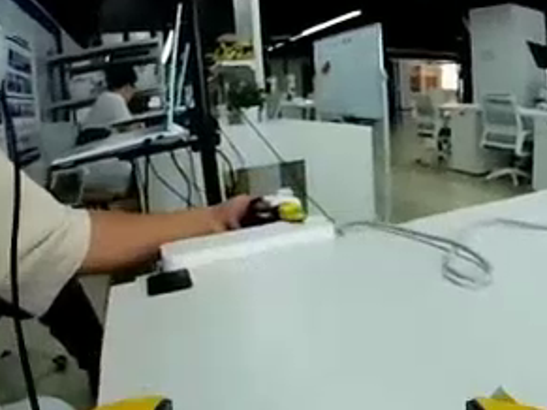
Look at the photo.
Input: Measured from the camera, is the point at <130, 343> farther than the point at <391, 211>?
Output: no
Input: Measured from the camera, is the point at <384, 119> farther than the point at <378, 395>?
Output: yes
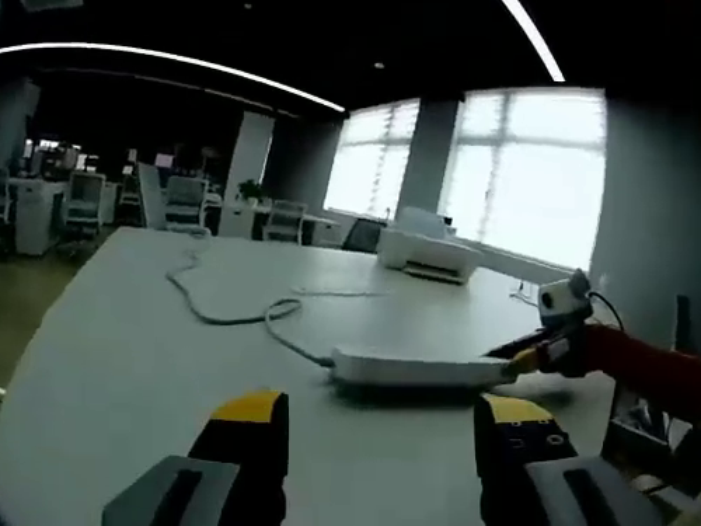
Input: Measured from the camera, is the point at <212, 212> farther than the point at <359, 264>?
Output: yes
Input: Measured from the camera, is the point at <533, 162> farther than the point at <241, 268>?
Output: yes
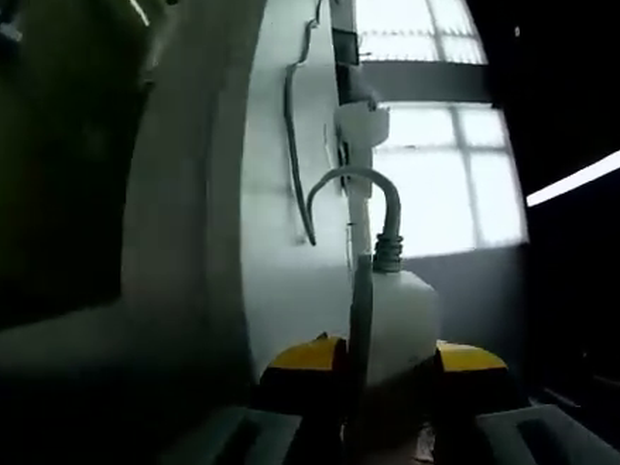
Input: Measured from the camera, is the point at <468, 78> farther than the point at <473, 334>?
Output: yes
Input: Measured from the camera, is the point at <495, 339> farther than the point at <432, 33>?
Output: no
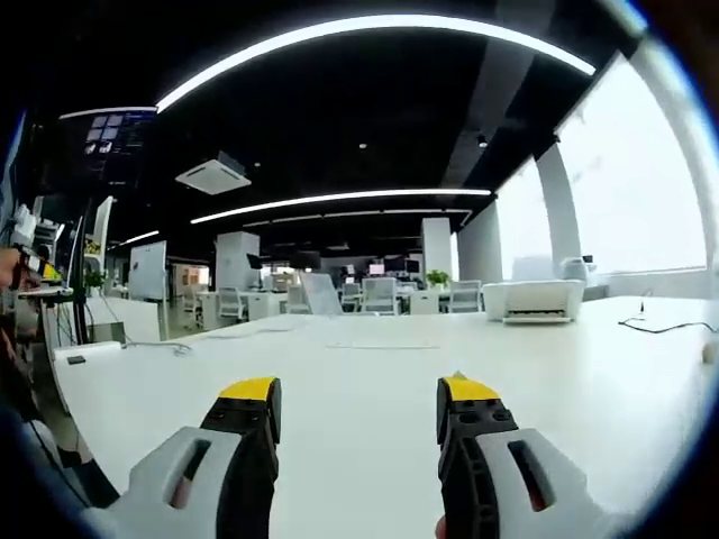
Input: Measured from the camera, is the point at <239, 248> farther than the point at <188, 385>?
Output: yes
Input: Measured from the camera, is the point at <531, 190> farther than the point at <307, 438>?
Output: yes
